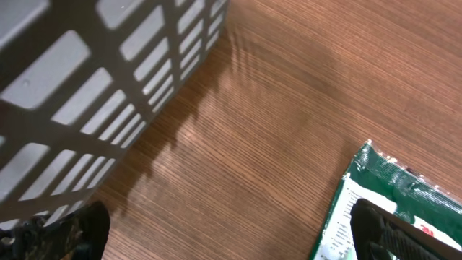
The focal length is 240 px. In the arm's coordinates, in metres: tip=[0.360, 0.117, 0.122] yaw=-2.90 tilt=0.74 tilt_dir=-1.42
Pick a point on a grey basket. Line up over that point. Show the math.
Grey basket: pixel (102, 57)
Going straight down, the gripper lands at: (218, 204)
Error right in the image ≈ -0.050 m
Error up in the image ≈ 0.056 m
Image right, in the arm's axes = (cos(yaw), sin(yaw)) = (cos(-2.90), sin(-2.90)) = (-0.971, -0.239)
Image up, in the arm's axes = (-sin(yaw), cos(yaw)) = (0.239, -0.971)
Move = error right × image right + error up × image up = -0.050 × (-0.971, -0.239) + 0.056 × (0.239, -0.971) = (0.062, -0.042) m
Target = tip + move = (0.360, 0.117) + (0.062, -0.042) = (0.422, 0.075) m
Length of the move = √(0.062² + (-0.042)²) = 0.075 m
Lined up to begin with (within 0.02 m)? 0.075 ≥ 0.02, so no
